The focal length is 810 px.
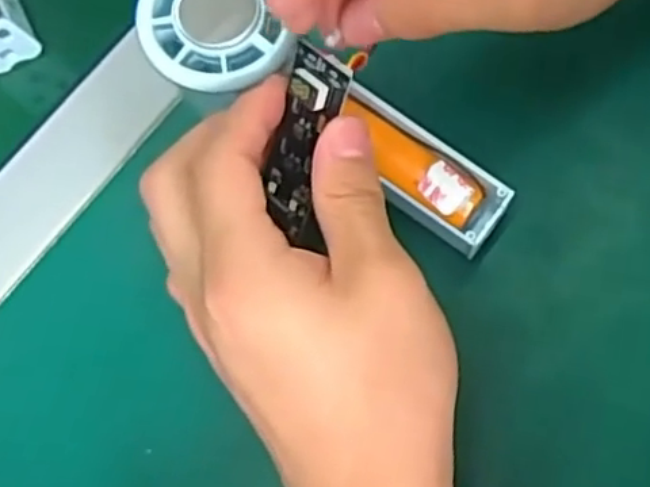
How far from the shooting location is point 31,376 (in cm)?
34.5

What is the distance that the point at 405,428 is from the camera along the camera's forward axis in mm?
235

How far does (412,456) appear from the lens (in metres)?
0.234

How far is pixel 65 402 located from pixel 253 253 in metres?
0.141

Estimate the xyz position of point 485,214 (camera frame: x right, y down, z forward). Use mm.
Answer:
(59, -11, 289)

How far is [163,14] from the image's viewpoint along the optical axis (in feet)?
0.974

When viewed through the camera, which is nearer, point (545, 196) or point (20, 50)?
point (545, 196)

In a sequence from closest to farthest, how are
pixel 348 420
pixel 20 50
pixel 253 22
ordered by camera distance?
1. pixel 348 420
2. pixel 253 22
3. pixel 20 50

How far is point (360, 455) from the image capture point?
23.6 cm

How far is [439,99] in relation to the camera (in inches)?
12.62

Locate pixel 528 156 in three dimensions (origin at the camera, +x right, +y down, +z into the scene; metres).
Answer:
(0.084, -0.036, 0.321)

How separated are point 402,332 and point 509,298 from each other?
0.286 feet

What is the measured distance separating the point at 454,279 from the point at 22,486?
177 mm

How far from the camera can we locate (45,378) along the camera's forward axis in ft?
1.131

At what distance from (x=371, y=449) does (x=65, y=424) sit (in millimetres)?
151

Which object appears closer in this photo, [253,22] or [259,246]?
[259,246]

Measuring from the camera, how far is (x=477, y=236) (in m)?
0.287

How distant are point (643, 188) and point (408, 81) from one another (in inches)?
4.23

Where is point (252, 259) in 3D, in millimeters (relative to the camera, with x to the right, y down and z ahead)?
(-19, 4, 238)

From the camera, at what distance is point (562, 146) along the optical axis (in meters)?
0.321

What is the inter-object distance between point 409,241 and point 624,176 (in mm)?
95

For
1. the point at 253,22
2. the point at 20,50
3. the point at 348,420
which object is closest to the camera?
the point at 348,420
